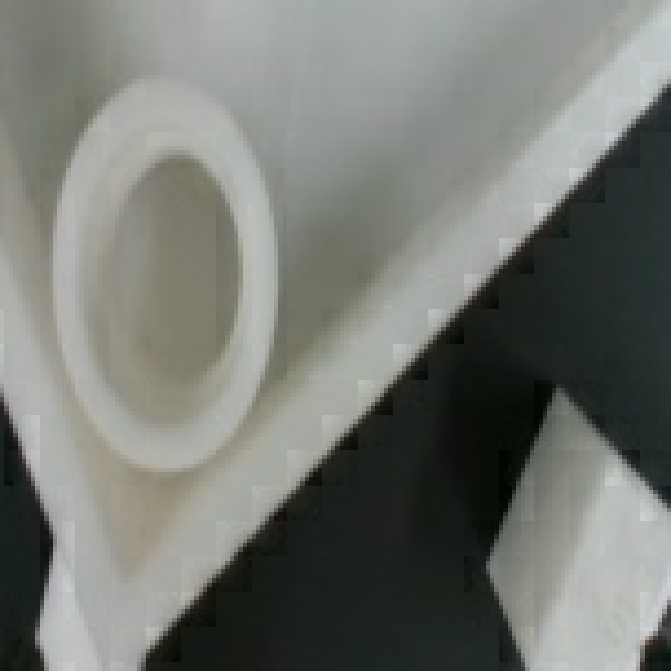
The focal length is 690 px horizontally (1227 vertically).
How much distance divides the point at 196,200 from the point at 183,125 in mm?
21

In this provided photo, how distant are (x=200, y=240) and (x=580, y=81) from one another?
0.214 feet

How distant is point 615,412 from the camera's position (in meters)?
0.172

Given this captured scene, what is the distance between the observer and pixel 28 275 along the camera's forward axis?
0.334 ft

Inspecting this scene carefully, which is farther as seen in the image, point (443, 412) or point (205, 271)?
point (443, 412)

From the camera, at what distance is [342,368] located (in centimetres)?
10.5

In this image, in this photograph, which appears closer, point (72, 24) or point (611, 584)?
point (72, 24)

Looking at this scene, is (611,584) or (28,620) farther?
(28,620)

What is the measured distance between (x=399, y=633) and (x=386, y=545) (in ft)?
0.044

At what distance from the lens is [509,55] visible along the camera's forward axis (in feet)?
0.434

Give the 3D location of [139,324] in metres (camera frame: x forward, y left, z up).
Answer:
(0.124, 0.035, 0.001)

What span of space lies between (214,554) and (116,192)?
0.118 feet

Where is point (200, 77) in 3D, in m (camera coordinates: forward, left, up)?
(0.126, 0.025, 0.026)

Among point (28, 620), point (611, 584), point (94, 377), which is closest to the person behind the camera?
point (94, 377)

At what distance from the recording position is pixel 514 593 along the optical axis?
0.160m

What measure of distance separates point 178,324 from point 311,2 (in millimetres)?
41

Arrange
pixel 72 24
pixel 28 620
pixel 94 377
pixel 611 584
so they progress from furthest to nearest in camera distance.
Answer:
pixel 28 620, pixel 611 584, pixel 72 24, pixel 94 377

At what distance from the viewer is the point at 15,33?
0.396ft

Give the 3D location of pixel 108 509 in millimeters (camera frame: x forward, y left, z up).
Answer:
(107, 35, -15)

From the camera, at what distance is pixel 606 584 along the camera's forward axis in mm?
146

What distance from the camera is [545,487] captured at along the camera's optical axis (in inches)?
6.36

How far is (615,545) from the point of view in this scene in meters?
0.145

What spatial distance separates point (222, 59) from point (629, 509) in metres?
0.095
